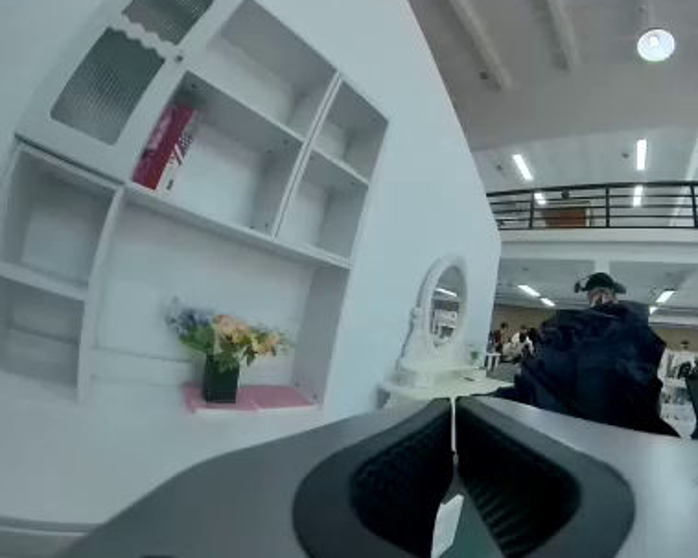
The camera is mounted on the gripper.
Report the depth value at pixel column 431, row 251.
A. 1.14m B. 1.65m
B. 1.65m
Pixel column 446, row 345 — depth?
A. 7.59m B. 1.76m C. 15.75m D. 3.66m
B. 1.76m
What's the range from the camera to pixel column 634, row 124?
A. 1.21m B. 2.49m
B. 2.49m
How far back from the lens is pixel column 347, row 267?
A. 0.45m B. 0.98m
B. 0.98m
